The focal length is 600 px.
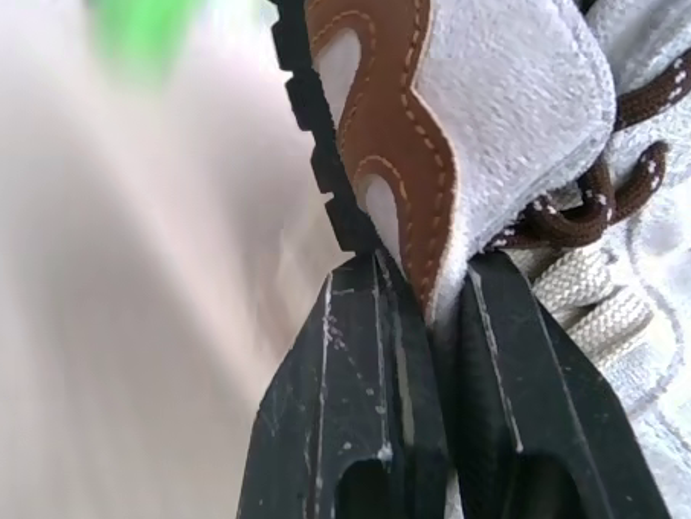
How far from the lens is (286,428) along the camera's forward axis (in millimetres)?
62

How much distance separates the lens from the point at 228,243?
0.319 metres

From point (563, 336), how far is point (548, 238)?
1.7 centimetres

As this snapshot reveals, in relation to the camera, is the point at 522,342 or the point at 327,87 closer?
the point at 522,342

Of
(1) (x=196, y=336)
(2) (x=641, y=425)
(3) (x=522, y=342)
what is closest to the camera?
(3) (x=522, y=342)

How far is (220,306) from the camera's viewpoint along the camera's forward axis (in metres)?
0.285

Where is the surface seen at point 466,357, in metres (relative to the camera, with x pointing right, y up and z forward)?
(0.014, -0.011, 0.070)

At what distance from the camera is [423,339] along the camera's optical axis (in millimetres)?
68

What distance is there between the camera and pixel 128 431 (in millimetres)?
218

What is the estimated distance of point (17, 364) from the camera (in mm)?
215

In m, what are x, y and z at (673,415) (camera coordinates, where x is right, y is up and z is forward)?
(0.050, -0.024, 0.093)

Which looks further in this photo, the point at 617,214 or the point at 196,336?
the point at 196,336

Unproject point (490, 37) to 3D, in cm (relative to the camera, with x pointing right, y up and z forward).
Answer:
(1.8, 2.7, 7.3)

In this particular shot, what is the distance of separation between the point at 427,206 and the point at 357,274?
12 millimetres

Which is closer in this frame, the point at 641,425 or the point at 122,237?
the point at 641,425

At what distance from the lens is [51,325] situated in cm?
23.3

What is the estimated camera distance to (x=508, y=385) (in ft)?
0.205

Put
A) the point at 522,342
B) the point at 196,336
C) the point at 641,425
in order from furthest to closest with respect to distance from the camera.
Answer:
the point at 196,336 > the point at 641,425 > the point at 522,342

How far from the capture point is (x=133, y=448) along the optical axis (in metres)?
0.214

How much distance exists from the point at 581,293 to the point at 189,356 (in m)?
0.195

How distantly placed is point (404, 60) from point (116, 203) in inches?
9.90
